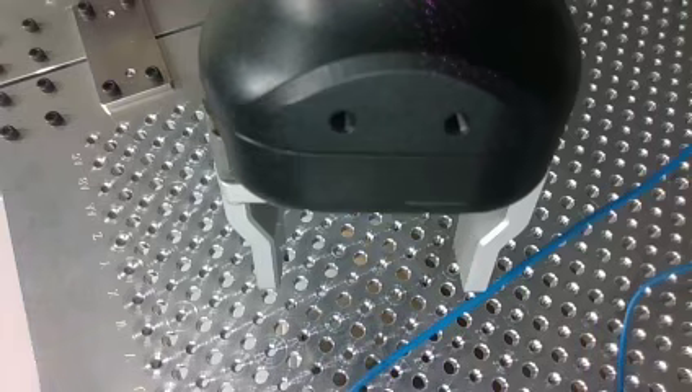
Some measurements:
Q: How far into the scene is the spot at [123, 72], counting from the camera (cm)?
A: Depth: 34.5 cm.
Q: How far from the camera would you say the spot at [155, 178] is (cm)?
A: 32.3 cm from the camera.
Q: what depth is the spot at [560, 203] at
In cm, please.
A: 31.6 cm or so.
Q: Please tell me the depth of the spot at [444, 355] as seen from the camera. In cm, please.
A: About 28.7 cm from the camera.
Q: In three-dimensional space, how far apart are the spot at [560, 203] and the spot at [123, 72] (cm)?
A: Approximately 30.6 cm.
